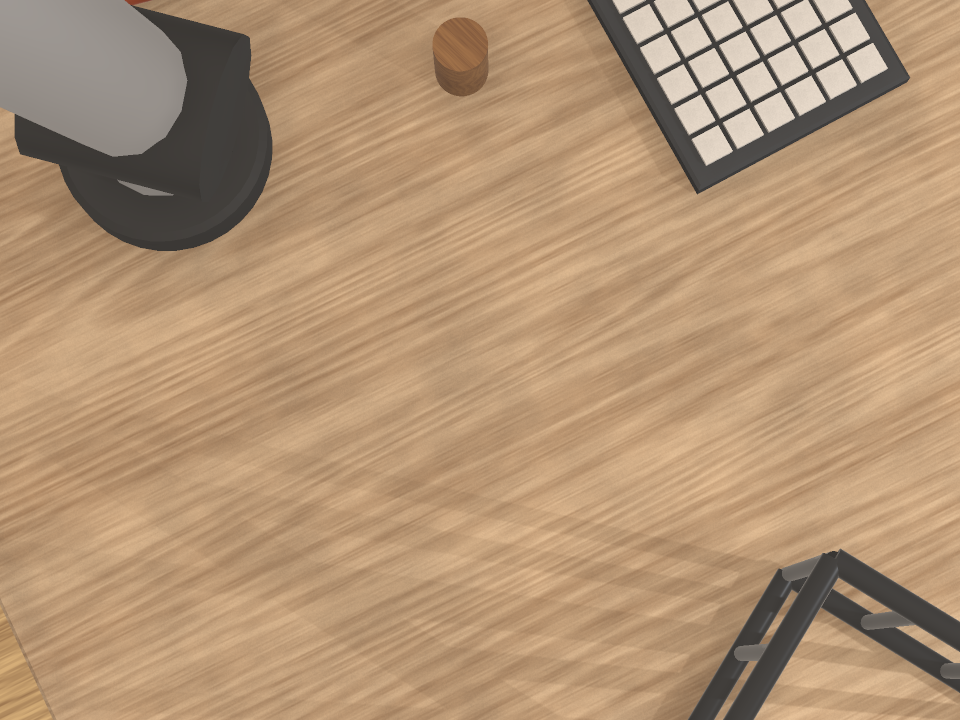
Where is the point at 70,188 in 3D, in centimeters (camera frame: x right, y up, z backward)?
(-21.5, 9.0, -116.0)

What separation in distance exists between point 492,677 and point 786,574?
162 mm

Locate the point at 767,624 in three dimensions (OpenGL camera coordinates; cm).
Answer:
(14.9, -13.7, -114.6)

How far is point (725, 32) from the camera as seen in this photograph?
118.5 cm

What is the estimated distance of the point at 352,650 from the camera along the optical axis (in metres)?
1.158

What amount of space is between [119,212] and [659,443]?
30.9 cm

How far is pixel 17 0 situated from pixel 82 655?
51.2 centimetres

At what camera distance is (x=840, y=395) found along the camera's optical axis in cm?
117.5

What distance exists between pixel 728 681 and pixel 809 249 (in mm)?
235

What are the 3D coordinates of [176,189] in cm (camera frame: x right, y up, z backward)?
(-14.6, 8.2, -106.5)

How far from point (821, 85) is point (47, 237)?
424mm

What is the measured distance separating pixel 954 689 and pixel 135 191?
499 millimetres

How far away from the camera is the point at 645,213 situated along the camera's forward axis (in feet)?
3.901

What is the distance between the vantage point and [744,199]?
46.84 inches

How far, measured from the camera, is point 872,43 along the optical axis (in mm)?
1184

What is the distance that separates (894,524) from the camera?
116.5cm

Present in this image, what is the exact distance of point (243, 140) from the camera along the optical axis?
1160 millimetres

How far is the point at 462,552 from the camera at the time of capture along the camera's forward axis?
116.4cm
